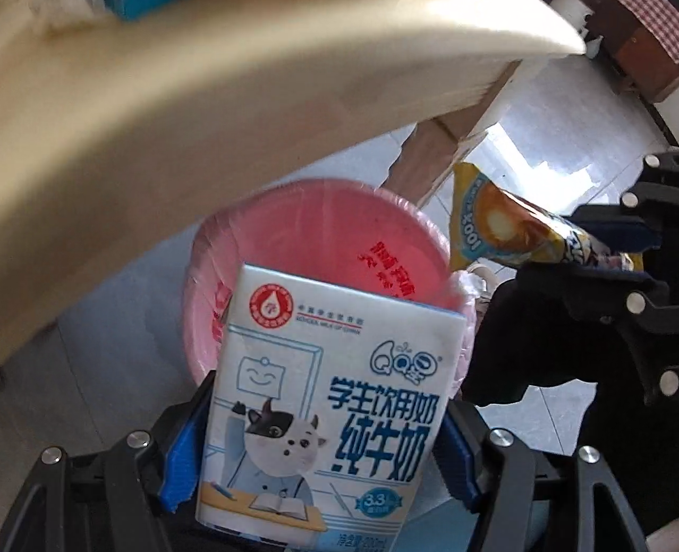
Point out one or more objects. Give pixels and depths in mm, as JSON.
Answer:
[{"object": "milk carton", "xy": [328, 419], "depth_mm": 77}]

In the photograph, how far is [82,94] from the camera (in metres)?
0.079

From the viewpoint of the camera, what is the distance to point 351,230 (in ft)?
1.120

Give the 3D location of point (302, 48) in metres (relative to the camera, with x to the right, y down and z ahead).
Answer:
(-0.012, -0.084, 0.099)

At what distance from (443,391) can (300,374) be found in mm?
38

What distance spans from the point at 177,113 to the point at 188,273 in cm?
19.5

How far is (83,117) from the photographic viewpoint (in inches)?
3.01

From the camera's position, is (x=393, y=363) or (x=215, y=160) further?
(x=215, y=160)

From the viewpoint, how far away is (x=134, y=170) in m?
0.096

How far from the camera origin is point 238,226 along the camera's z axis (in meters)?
0.277

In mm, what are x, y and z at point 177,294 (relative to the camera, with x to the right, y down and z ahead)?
(-275, 29, 510)

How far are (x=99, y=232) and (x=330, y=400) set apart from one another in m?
0.114

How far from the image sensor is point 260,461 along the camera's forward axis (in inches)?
2.90

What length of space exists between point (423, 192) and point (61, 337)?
2.218ft

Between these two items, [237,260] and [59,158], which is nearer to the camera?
[59,158]

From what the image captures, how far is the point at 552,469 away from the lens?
0.202 feet

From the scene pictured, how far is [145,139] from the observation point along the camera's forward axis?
0.088 meters

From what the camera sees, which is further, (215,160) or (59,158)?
(215,160)
